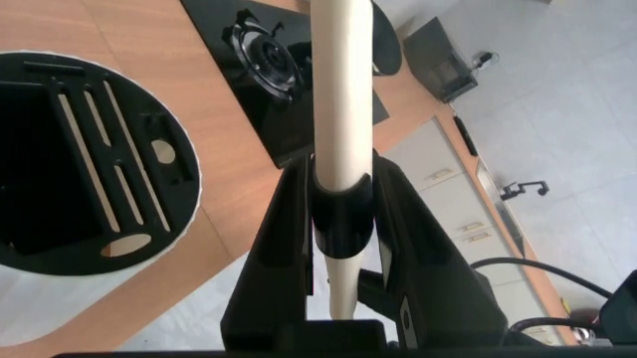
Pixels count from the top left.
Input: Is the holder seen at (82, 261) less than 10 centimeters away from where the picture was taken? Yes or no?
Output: No
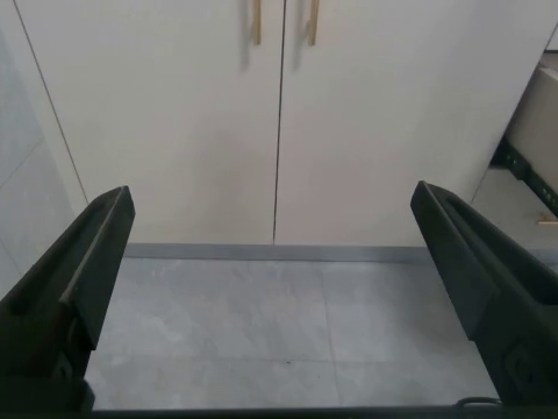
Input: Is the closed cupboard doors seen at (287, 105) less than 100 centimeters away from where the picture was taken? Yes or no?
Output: Yes
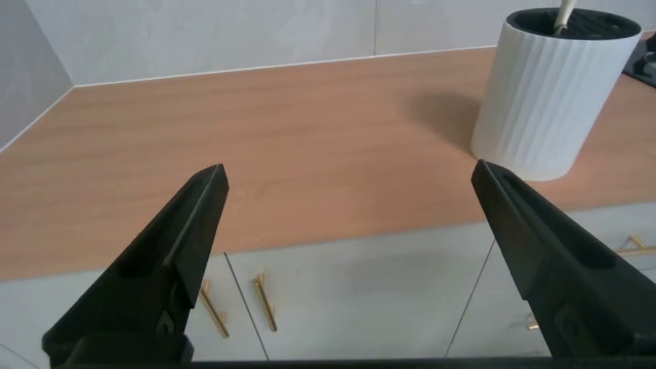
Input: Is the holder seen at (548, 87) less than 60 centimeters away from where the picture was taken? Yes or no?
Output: Yes
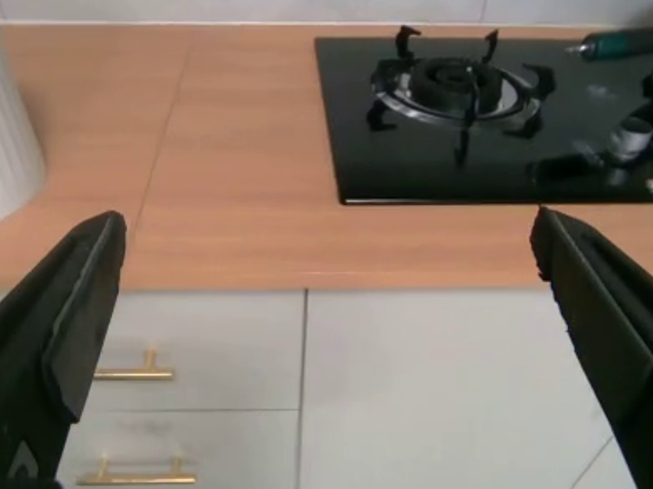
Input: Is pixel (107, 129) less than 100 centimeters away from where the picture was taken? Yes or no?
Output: Yes
